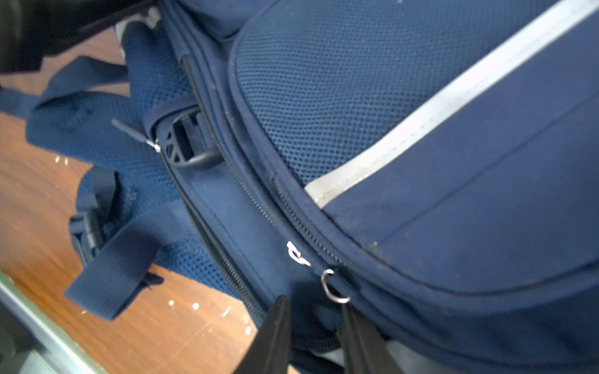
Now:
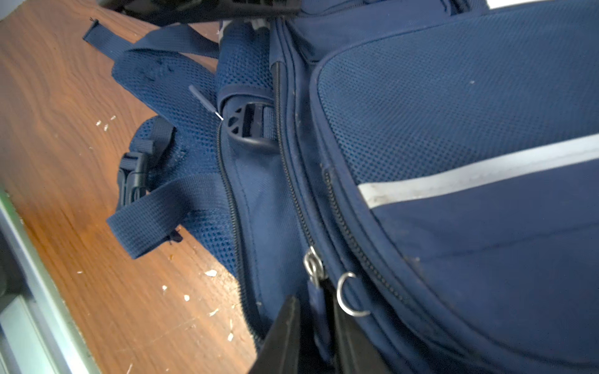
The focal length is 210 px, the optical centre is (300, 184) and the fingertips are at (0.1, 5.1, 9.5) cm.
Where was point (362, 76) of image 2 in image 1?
[280, 38]
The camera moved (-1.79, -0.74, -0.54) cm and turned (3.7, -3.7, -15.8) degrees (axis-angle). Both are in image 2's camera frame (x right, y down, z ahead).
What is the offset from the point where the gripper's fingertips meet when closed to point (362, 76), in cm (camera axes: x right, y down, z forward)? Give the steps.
Match in image 1: (280, 38)
Lens distortion: small, but non-square pixels can throw off triangulation
Depth ≈ 10.7 cm
Right of the camera ≈ 3.2 cm
Down from the camera ≈ -5.2 cm
From the fingertips = (right, down, depth) - fingertips = (3.2, -5.2, 10.7) - (0.1, 5.1, 9.5) = (3.1, -10.3, 1.2) cm
Would closing now pinch that exact spot? no
